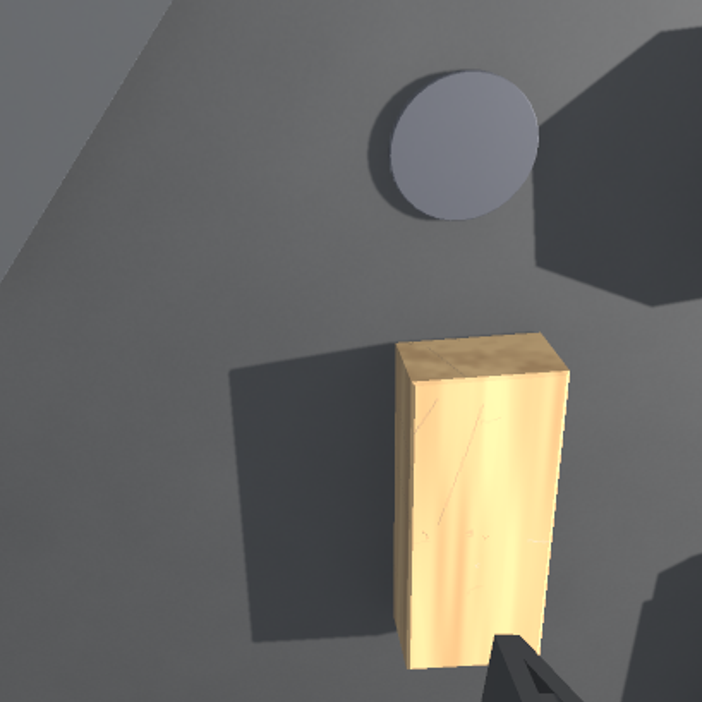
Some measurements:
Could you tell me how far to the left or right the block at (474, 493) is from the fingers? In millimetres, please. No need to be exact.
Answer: 45 mm right
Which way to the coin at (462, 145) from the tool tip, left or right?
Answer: right
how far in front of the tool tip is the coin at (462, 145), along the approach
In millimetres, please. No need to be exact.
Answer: 54 mm
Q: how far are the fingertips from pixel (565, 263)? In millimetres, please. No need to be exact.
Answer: 93 mm
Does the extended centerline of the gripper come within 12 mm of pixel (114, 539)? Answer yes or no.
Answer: no
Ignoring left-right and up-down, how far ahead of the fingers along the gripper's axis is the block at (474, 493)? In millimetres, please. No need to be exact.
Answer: 39 mm
